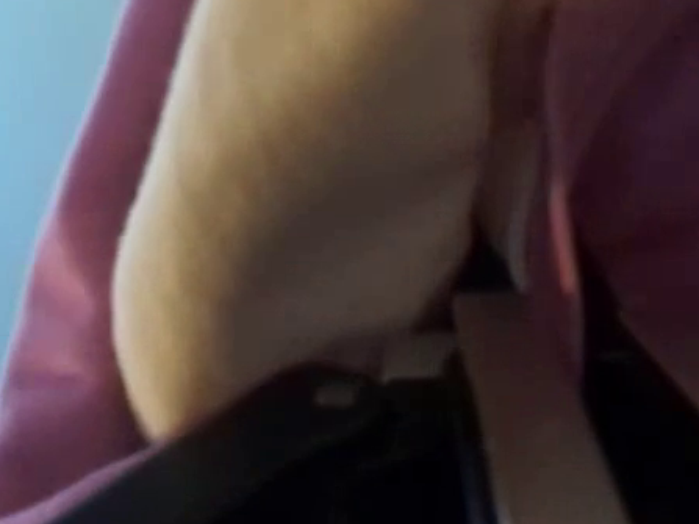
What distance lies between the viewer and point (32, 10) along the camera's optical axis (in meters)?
1.214

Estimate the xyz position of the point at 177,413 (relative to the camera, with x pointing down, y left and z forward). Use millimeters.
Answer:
(17, 19, 130)

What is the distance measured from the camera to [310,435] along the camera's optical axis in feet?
0.367

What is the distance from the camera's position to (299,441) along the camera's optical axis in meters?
0.111

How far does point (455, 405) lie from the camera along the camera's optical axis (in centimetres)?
12.3

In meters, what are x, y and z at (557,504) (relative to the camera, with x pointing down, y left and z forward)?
(0.020, -0.017, 0.096)

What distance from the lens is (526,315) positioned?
0.469ft

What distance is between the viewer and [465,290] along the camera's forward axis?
15.3 cm

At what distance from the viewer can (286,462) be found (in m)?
0.108

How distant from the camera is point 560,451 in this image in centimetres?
10.5

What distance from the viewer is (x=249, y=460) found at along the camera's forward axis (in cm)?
10.7
